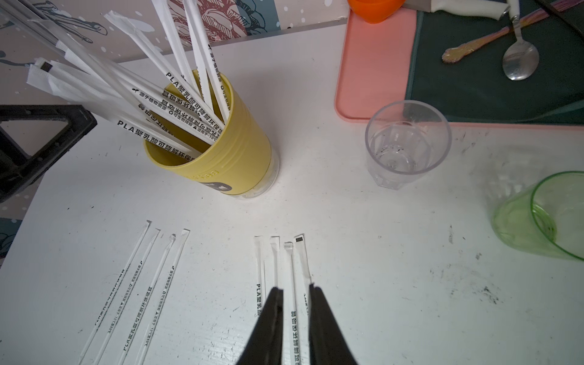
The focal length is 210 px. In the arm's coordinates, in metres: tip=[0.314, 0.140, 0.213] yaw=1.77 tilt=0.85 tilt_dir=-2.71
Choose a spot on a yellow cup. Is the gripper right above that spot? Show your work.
Yellow cup: at (236, 166)
Going straight down, the gripper lands at: (331, 274)
Error right in the image ≈ -0.097 m
Error up in the image ≈ 0.112 m
Image right, in the arm's axes = (cos(yaw), sin(yaw)) = (cos(1.77), sin(1.77)) = (-0.198, 0.980)
Image up, in the arm's axes = (-sin(yaw), cos(yaw)) = (-0.980, -0.198)
Move = error right × image right + error up × image up = -0.097 × (-0.198, 0.980) + 0.112 × (-0.980, -0.198) = (-0.091, -0.117) m
Target = tip + move = (0.314, 0.140) + (-0.091, -0.117) = (0.223, 0.023) m
Length of the move = √((-0.091)² + (-0.117)²) = 0.148 m
Lined up (within 0.02 m)? 0.148 ≥ 0.02, so no
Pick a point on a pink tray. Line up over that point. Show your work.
Pink tray: at (374, 71)
Going straight down, the gripper lands at: (331, 274)
Error right in the image ≈ 0.089 m
Error up in the image ≈ 0.304 m
Image right, in the arm's axes = (cos(yaw), sin(yaw)) = (cos(1.77), sin(1.77)) = (-0.198, 0.980)
Image up, in the arm's axes = (-sin(yaw), cos(yaw)) = (-0.980, -0.198)
Move = error right × image right + error up × image up = 0.089 × (-0.198, 0.980) + 0.304 × (-0.980, -0.198) = (-0.316, 0.027) m
Target = tip + move = (0.314, 0.140) + (-0.316, 0.027) = (-0.002, 0.167) m
Length of the move = √((-0.316)² + 0.027²) = 0.317 m
Lined up to begin with (within 0.02 m)? 0.317 ≥ 0.02, so no
